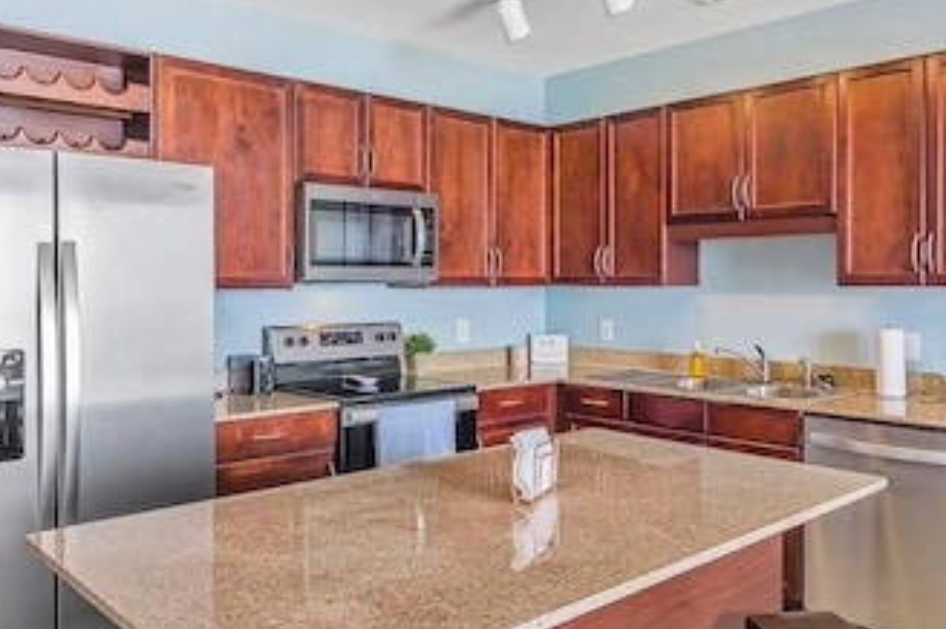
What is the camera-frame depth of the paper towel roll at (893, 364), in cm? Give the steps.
Opposite edges: (891, 326), (891, 401)
Physical size across the line of sight ≈ 30.8 cm
Apparent size = 401 − 326 = 75 px
Focal length ≈ 850 px
Depth = focal length × physical size / apparent size = 850 × 30.8 / 75 = 349.1 cm
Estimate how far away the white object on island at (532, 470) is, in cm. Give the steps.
Opposite edges: (531, 428), (533, 502)
Physical size across the line of sight ≈ 16.7 cm
Apparent size = √((533 − 531)² + (502 − 428)²) = 74 px
Depth = focal length × physical size / apparent size = 850 × 16.7 / 74 = 191.8 cm
